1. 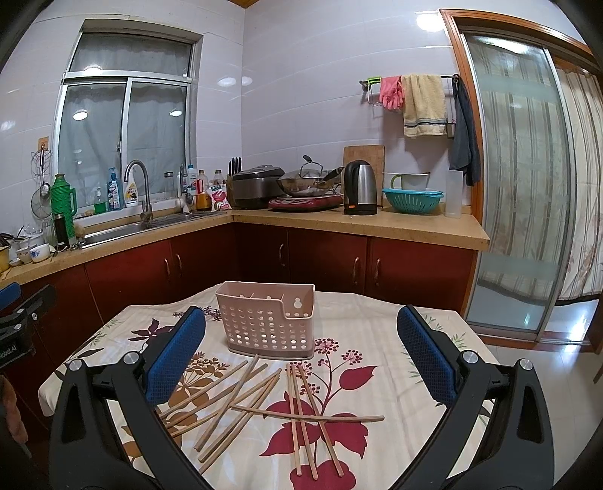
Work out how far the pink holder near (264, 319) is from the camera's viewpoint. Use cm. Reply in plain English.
The pink holder near (264, 319) sits 40.7cm from the camera.
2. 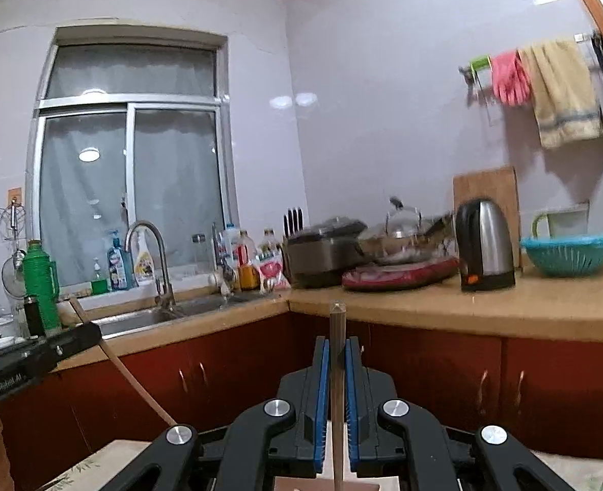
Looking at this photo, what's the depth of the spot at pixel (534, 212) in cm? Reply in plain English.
From where the picture was taken, the spot at pixel (534, 212) is about 81.0cm away.
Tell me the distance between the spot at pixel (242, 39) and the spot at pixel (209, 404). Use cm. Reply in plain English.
The vector from the spot at pixel (242, 39) to the spot at pixel (209, 404) has a length of 197.8cm.
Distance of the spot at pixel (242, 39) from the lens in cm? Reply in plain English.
Along the camera's viewing axis, the spot at pixel (242, 39) is 168.0cm out.
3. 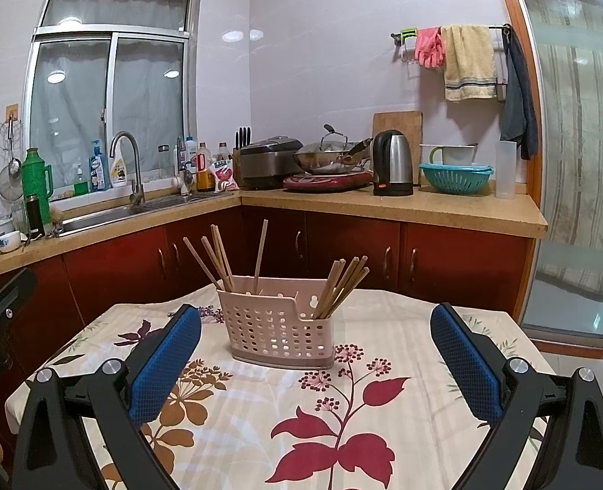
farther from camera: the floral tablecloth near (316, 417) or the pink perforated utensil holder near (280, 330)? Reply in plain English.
Of the floral tablecloth near (316, 417) and the pink perforated utensil holder near (280, 330), the one with the larger depth is the pink perforated utensil holder.
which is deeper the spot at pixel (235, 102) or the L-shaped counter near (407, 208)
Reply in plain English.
Given the spot at pixel (235, 102) and the L-shaped counter near (407, 208), the farther one from the lens is the spot at pixel (235, 102).
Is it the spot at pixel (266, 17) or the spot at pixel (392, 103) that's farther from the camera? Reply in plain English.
Comparing the spot at pixel (266, 17) with the spot at pixel (392, 103), the object at greater depth is the spot at pixel (266, 17).
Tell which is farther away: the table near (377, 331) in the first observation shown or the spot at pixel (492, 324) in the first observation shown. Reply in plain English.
Depth comparison of the table near (377, 331) in the first observation shown and the spot at pixel (492, 324) in the first observation shown: the farther is the spot at pixel (492, 324) in the first observation shown.
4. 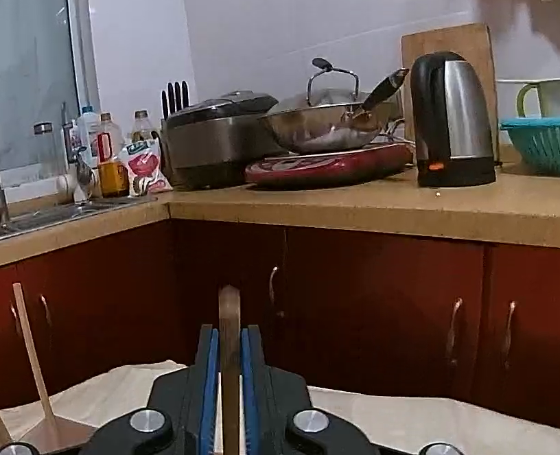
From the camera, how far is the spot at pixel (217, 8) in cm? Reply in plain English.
The spot at pixel (217, 8) has a depth from the camera of 149.3cm.
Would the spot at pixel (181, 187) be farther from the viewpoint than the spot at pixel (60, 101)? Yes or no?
no
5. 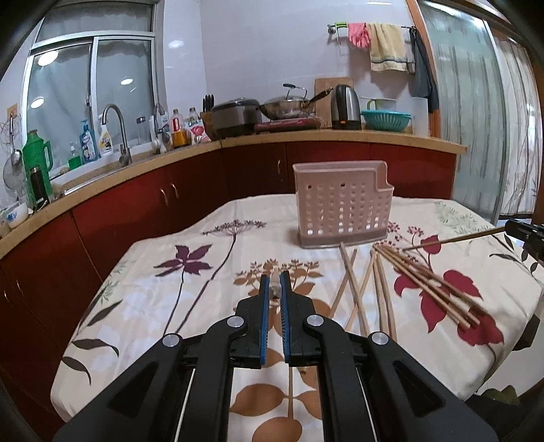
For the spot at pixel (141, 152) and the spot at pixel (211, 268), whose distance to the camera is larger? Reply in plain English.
Ranking the spot at pixel (141, 152) and the spot at pixel (211, 268) by depth, the farther comes out as the spot at pixel (141, 152).
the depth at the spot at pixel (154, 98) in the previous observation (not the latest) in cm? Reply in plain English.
Seen from the camera, the spot at pixel (154, 98) in the previous observation (not the latest) lies at a depth of 155.2cm.
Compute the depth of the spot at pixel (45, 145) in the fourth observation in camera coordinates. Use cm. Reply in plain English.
The estimated depth of the spot at pixel (45, 145) in the fourth observation from the camera is 134.0cm.
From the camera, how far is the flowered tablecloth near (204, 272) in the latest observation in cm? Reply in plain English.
Relative to the camera, the flowered tablecloth near (204, 272) in the latest observation sits at a depth of 34.9cm.
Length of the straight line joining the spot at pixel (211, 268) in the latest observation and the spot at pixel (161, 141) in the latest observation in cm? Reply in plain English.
The segment joining the spot at pixel (211, 268) in the latest observation and the spot at pixel (161, 141) in the latest observation has a length of 114.9cm.
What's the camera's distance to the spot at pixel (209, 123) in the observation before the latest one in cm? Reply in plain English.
Measured from the camera, the spot at pixel (209, 123) in the observation before the latest one is 103.8cm away.
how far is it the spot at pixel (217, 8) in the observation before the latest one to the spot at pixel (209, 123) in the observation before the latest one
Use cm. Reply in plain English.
distance from the spot at pixel (217, 8) in the observation before the latest one to the spot at pixel (209, 123) in the observation before the latest one is roughly 75.2cm
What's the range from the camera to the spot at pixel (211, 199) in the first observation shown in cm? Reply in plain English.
The spot at pixel (211, 199) in the first observation shown sits 135.3cm from the camera.
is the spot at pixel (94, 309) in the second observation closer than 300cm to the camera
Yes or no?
yes
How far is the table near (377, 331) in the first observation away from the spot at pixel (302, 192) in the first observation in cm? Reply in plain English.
The estimated distance from the spot at pixel (302, 192) in the first observation to the table near (377, 331) in the first observation is 81.0cm.
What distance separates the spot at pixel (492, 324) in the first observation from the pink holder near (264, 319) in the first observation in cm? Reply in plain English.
Taking depth into account, the spot at pixel (492, 324) in the first observation and the pink holder near (264, 319) in the first observation are 163.7cm apart.
